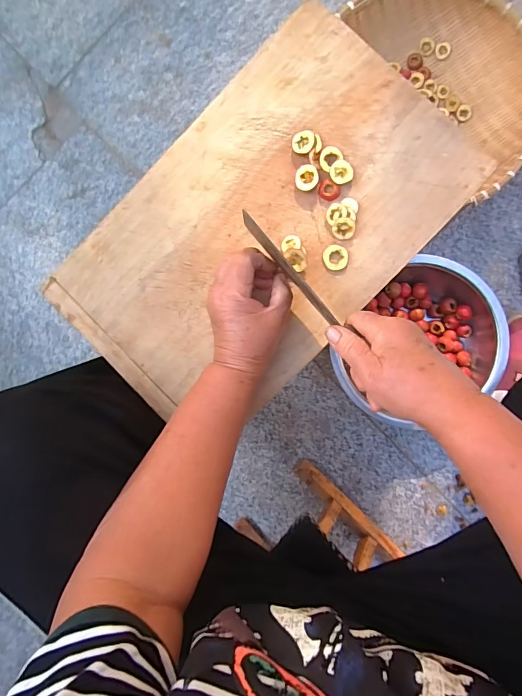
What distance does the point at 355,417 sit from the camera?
2.455 ft

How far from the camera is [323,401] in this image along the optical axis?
0.762 m

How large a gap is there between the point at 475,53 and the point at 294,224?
1.754 ft

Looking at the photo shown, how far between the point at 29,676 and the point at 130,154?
0.786 meters

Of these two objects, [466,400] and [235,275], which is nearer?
[466,400]

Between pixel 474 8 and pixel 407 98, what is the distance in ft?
1.239

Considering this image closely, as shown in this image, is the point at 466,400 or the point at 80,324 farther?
the point at 80,324

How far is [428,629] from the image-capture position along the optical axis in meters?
0.396

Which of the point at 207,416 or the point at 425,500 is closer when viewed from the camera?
the point at 207,416

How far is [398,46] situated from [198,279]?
59.6 centimetres

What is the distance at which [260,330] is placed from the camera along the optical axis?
39.6 cm

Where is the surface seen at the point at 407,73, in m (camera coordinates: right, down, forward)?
(0.262, -0.491, 0.678)

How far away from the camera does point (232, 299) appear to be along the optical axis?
1.283 feet

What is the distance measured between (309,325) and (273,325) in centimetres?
6.5

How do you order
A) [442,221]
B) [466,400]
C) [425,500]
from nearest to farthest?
[466,400], [442,221], [425,500]

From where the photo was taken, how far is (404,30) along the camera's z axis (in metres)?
0.655

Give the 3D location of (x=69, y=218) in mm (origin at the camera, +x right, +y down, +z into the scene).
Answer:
(-378, -259, 810)

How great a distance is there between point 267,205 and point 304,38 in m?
0.186

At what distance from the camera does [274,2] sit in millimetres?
711

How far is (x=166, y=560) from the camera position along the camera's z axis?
0.327 meters

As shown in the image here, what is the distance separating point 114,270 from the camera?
479 mm

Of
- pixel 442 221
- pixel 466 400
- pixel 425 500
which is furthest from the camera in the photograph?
pixel 425 500

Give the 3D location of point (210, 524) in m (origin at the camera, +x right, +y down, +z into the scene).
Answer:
(-0.043, 0.151, 0.363)
